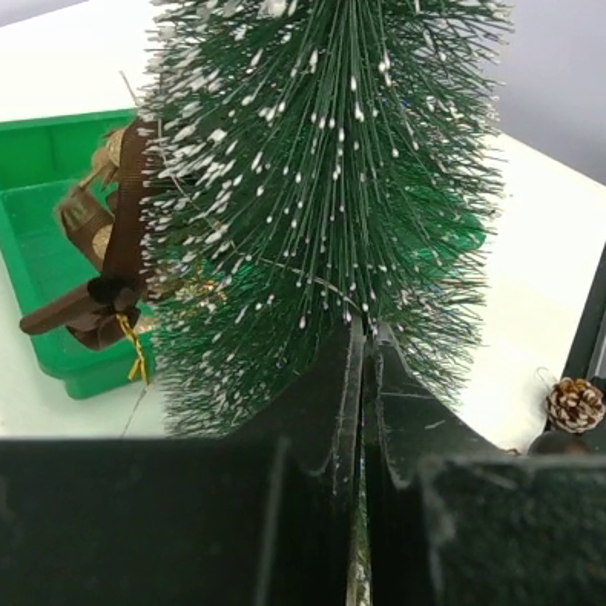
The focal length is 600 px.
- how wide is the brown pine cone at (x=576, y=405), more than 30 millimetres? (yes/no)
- yes
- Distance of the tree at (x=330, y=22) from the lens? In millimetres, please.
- 124 millimetres
